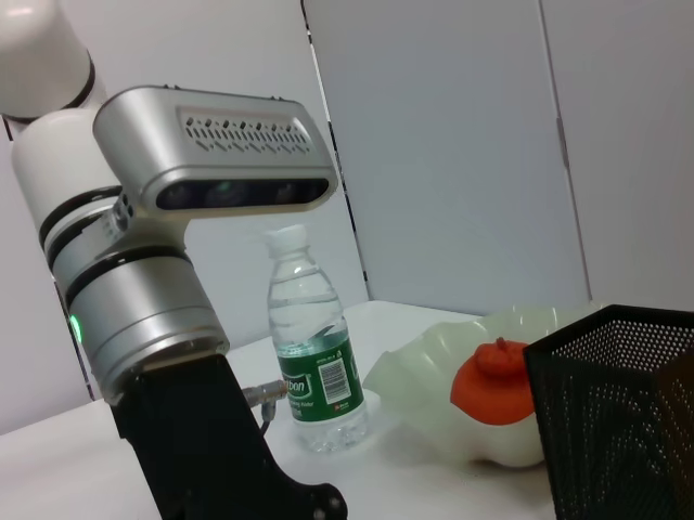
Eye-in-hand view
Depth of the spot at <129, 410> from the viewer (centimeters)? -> about 26.9 cm
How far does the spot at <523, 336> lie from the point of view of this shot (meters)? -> about 0.567 m
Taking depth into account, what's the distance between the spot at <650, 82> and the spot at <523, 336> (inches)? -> about 9.0 in
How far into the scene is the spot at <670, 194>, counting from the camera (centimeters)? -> about 53.8 cm
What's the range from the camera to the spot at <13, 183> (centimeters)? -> about 78.1 cm
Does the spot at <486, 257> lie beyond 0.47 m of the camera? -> yes
